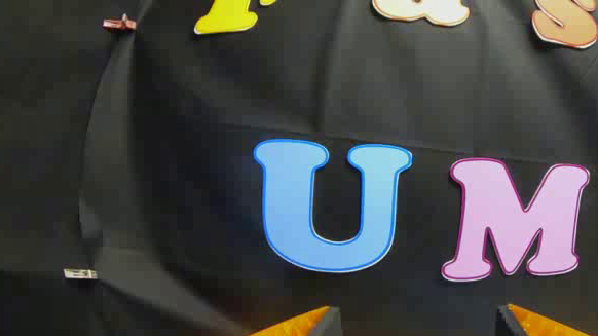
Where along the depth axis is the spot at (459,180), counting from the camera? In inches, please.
24.9
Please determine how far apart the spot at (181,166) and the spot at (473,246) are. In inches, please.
27.6
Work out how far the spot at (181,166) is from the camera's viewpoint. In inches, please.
30.6
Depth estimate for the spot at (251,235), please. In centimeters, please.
73.8
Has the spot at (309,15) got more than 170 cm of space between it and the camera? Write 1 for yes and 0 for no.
0
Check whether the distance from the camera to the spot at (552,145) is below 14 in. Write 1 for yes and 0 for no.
0
